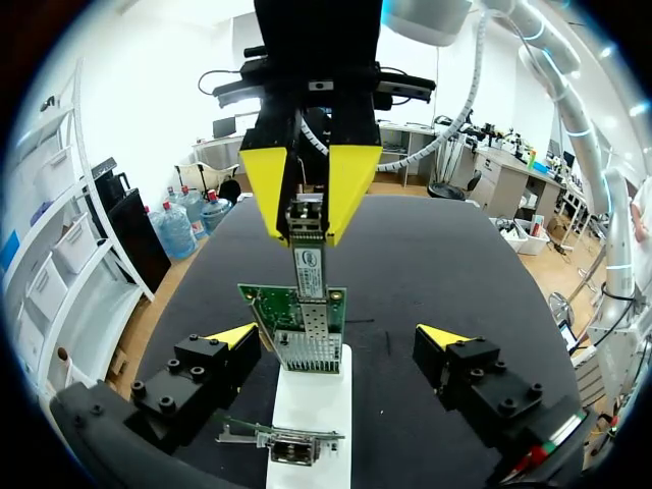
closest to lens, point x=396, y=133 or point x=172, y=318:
point x=172, y=318
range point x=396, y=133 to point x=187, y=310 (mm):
2721
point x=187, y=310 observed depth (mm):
266
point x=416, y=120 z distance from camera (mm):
2233
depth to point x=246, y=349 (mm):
87
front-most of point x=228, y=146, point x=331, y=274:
point x=331, y=274
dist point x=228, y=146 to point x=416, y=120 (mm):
2614
